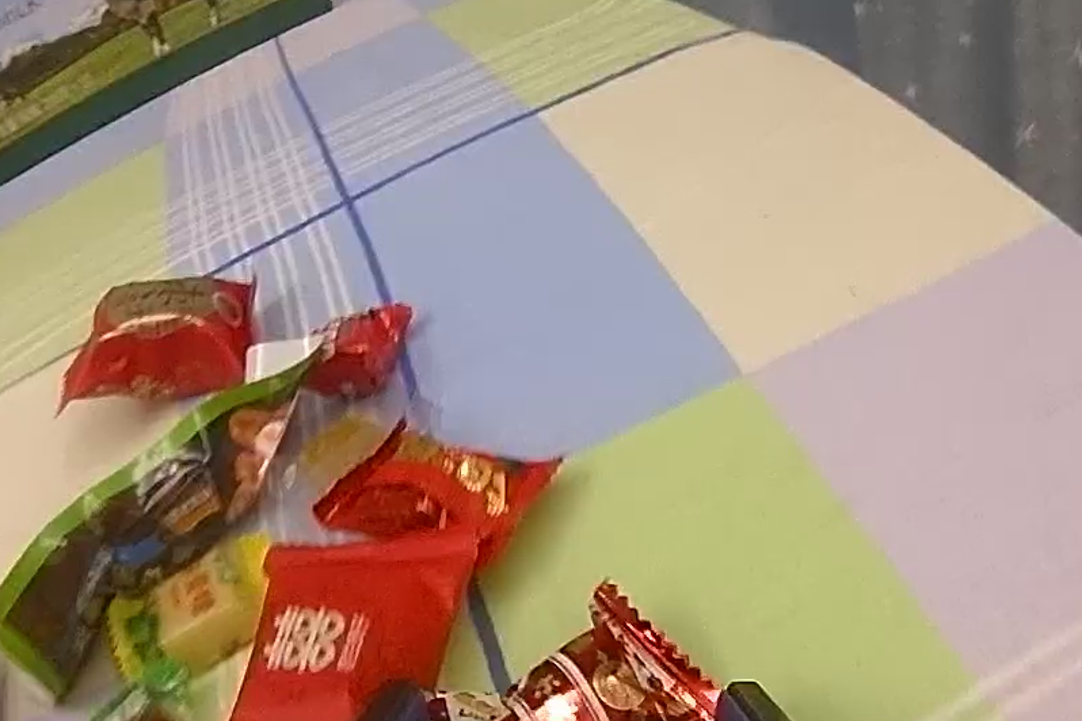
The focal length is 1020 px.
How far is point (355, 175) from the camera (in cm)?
37.3
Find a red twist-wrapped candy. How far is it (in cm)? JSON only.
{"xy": [160, 340], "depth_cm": 28.7}
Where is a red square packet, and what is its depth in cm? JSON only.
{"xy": [364, 615], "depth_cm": 18.8}
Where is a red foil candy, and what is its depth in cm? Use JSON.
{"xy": [620, 701], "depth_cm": 17.5}
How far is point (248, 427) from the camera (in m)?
0.249
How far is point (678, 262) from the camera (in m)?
0.277
